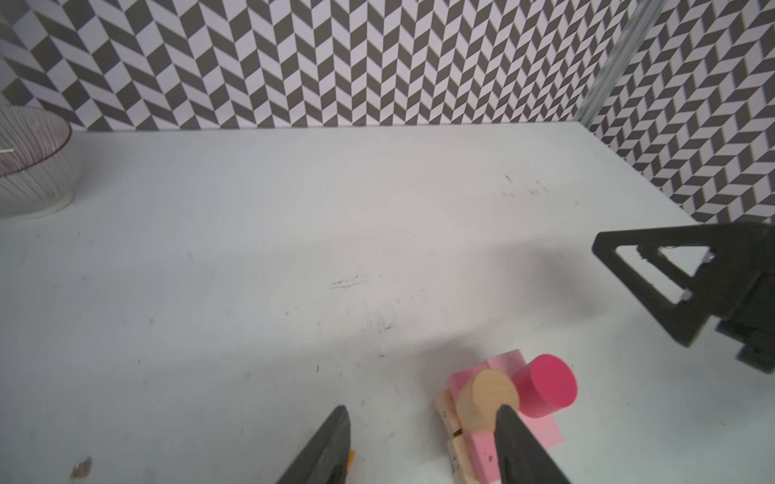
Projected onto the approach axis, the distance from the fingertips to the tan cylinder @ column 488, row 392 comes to 4.6 cm.
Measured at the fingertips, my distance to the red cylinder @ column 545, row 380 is 10.5 cm.
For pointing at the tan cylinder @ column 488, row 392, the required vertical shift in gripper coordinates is down.
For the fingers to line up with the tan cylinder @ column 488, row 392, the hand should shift 4.1 cm to the right.
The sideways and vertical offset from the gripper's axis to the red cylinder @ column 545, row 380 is 7.7 cm to the right and 4.4 cm down.
